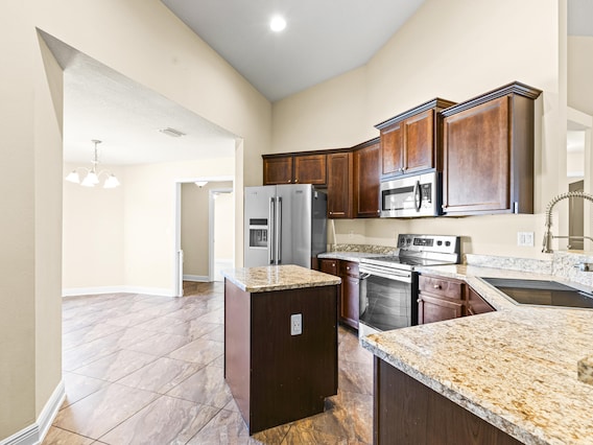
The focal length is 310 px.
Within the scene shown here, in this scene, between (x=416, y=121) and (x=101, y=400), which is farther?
(x=416, y=121)

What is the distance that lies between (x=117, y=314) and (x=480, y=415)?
195 inches

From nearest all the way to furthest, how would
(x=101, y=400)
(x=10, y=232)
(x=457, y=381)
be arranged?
(x=457, y=381) → (x=10, y=232) → (x=101, y=400)

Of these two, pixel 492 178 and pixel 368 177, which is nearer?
pixel 492 178

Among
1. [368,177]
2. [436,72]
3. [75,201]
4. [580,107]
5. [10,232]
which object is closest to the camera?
[10,232]

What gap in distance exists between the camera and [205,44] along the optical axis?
338 cm

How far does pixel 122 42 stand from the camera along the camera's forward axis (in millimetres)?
2372

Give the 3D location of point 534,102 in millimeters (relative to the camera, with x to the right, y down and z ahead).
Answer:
(1877, -944, 2413)

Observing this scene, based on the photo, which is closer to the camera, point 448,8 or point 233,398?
point 233,398

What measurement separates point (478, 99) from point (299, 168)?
96.5 inches

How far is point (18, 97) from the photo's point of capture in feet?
5.62

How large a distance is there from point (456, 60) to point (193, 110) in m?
2.73

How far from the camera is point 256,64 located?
393cm

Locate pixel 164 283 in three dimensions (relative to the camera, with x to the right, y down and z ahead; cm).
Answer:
(-241, 112, 566)

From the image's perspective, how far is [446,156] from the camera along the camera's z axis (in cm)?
274

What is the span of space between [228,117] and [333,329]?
290cm

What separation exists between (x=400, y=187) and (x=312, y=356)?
1.98 m

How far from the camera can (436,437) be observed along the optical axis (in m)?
0.76

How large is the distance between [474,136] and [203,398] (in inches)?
116

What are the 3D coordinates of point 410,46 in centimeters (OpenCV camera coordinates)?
(136, -209, 365)

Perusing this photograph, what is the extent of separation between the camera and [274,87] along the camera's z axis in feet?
15.1

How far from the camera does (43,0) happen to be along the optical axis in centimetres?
182

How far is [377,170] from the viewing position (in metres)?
3.78
